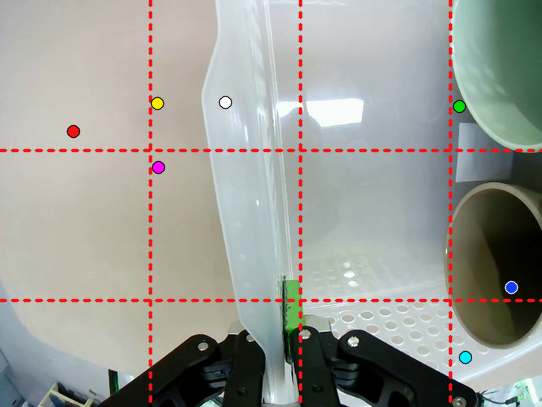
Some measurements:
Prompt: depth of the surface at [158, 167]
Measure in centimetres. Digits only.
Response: 21.2

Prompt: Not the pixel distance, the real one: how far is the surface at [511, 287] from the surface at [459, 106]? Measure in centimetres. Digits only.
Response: 14.2

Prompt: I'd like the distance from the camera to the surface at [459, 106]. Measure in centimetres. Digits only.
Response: 18.5

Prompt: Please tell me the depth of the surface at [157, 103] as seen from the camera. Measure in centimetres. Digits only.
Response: 19.4

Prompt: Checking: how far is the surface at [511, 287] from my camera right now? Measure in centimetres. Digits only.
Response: 17.5

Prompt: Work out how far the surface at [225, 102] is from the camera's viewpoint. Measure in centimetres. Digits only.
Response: 7.2

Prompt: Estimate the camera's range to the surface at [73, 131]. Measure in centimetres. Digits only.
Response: 21.0

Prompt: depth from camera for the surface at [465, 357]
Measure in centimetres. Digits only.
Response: 16.1

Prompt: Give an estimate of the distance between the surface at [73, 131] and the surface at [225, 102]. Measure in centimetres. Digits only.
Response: 20.8

